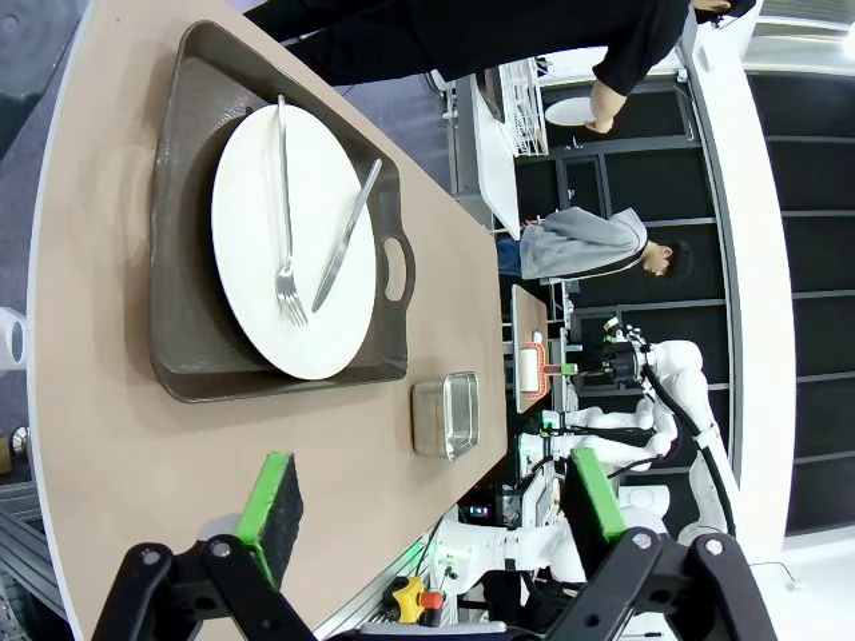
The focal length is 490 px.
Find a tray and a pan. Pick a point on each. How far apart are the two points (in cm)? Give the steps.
Tray: at (175, 200), depth ≈ 30.7 cm
Pan: at (448, 415), depth ≈ 66.3 cm
Offset across the image ≈ 29.8 cm
Depth offset = 66.3 − 30.7 = 35.6 cm
Total distance = √(offset across the image² + depth offset²) = √(29.8² + 35.6²) = 46.4 cm
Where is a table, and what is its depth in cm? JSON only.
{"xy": [108, 442], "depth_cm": 25.0}
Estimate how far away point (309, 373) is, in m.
0.422
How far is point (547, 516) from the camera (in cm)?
263.3
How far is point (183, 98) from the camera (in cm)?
30.9
